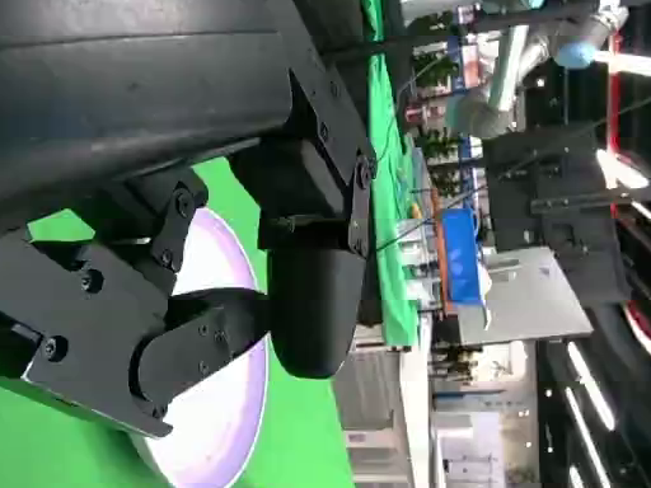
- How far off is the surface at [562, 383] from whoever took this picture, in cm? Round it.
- It's roughly 509 cm from the lens.
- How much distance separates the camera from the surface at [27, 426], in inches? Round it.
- The depth is 9 in.
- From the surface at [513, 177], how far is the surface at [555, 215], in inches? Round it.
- About 11 in apart.
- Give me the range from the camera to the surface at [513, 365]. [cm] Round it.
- Its depth is about 527 cm.
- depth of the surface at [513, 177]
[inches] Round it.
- Looks like 98 in.
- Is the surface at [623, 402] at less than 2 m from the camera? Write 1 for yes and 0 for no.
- 0
